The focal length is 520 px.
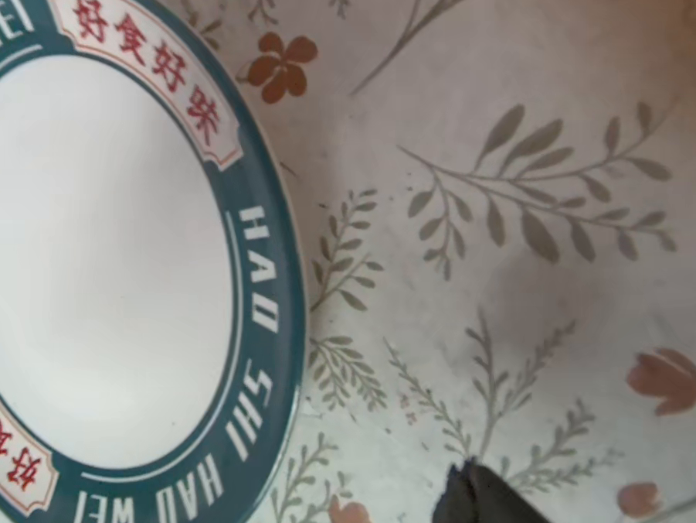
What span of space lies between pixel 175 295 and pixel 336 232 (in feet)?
0.185

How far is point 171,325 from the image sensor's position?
0.159 m

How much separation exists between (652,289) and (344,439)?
77mm

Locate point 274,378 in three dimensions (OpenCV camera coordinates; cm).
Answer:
(-2.0, 2.7, 13.5)

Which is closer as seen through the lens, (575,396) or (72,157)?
(575,396)

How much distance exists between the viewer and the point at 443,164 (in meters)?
0.126

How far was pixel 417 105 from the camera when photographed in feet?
0.411

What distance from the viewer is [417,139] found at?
0.127 m

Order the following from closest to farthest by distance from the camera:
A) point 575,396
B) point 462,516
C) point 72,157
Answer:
1. point 462,516
2. point 575,396
3. point 72,157

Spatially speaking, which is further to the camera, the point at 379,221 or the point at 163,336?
the point at 163,336

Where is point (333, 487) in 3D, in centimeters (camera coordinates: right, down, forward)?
(-0.6, 5.7, 15.3)

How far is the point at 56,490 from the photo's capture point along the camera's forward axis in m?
0.178

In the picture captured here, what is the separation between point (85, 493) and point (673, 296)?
0.178 m

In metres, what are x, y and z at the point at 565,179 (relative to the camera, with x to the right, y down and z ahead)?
(0.043, -0.017, 0.121)

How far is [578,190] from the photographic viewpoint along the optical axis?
12.1 centimetres

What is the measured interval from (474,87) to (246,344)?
0.270 ft

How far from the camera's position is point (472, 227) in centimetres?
12.8

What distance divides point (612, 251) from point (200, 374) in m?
0.109

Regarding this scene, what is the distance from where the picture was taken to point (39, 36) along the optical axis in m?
0.141

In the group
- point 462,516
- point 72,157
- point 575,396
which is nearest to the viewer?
point 462,516

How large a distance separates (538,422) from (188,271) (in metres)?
0.095

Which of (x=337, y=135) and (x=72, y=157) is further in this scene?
(x=72, y=157)

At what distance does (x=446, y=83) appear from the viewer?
0.402 feet
